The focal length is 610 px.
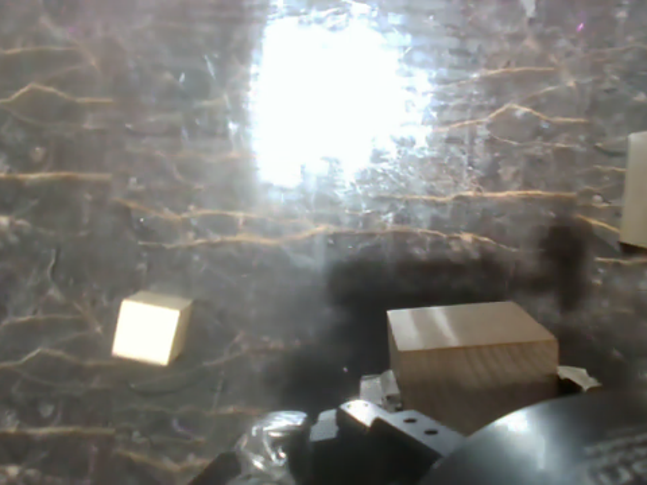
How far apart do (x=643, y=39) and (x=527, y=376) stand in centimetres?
24.4

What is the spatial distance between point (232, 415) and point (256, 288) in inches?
3.01

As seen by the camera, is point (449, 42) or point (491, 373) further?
point (449, 42)

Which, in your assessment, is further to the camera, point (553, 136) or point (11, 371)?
point (11, 371)

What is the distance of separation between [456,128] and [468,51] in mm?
41

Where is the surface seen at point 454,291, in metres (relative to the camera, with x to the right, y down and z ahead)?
(0.075, 0.028, 0.345)

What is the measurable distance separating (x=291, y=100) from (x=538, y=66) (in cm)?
13.6

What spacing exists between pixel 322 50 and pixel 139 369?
0.21 m

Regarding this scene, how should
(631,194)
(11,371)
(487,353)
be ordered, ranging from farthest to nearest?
(11,371)
(631,194)
(487,353)

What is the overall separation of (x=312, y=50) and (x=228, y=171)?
80 millimetres

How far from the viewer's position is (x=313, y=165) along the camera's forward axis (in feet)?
1.12

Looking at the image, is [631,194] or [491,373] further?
[631,194]

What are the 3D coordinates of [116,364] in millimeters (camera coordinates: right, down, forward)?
(-118, 70, 359)

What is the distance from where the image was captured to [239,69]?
335 mm

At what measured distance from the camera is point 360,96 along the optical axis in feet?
1.10

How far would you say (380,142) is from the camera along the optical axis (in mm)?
337

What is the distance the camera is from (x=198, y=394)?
35.9 centimetres

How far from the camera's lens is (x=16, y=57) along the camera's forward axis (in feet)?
1.11

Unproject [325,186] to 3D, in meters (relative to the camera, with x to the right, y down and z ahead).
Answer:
(0.001, -0.031, 0.342)

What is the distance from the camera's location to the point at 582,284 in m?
0.34

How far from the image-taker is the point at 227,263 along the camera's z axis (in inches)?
13.75

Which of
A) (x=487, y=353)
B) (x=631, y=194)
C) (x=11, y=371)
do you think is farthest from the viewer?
(x=11, y=371)

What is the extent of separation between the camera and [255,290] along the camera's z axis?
351 mm
